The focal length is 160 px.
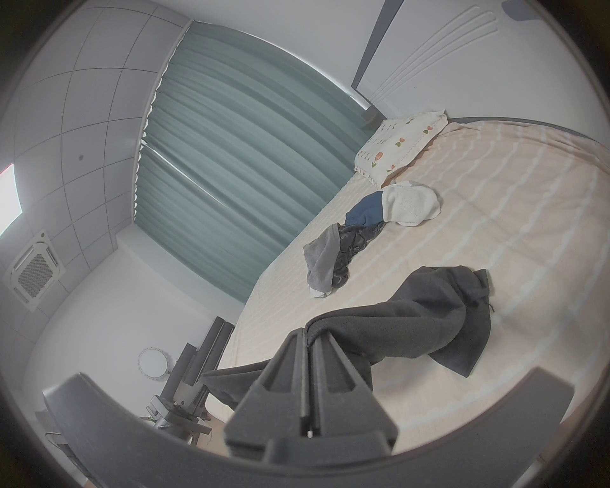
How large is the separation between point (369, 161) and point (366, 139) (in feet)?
2.71

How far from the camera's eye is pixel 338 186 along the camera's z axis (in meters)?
1.57

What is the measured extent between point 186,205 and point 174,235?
27.44 inches

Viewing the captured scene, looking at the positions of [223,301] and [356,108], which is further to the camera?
[223,301]

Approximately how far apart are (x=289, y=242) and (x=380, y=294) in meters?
1.70

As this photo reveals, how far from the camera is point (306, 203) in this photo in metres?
1.71

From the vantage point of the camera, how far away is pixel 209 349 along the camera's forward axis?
2.06 meters

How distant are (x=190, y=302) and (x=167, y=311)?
436 mm

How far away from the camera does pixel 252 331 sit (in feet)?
3.06

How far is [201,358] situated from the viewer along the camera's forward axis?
1.89m

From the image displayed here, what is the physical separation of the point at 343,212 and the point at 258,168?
1129mm

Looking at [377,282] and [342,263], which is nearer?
[377,282]

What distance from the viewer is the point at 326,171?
150.3 cm

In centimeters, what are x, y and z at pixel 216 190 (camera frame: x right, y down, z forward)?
(-102.7, -63.4, 174.5)

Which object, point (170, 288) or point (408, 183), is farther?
point (170, 288)

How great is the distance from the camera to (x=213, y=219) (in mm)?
1975

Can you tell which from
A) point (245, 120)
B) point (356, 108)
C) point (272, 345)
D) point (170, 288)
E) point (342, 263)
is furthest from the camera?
point (170, 288)

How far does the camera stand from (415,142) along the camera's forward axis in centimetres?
51.1

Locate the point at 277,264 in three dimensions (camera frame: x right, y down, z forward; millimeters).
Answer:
(-247, 185, 1508)

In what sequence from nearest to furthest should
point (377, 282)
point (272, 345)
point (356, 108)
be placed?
1. point (377, 282)
2. point (272, 345)
3. point (356, 108)

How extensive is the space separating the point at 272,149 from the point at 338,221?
1.09 metres

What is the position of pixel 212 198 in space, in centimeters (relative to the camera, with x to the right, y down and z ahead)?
(-111.7, -56.3, 180.6)

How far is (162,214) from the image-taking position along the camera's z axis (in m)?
2.04
